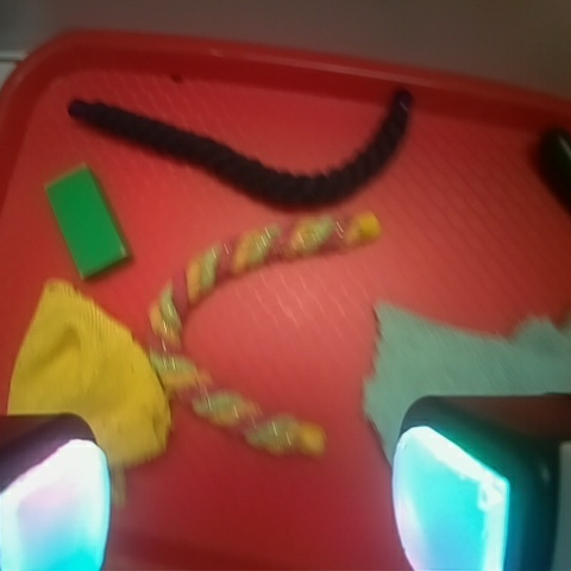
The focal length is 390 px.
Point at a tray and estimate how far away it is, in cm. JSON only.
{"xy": [478, 250], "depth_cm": 21.6}
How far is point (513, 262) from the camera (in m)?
0.214
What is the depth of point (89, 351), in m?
0.198
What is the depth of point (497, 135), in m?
0.226
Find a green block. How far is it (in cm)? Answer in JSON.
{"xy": [89, 231], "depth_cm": 22.2}
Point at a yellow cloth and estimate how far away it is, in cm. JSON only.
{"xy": [82, 365], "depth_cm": 19.9}
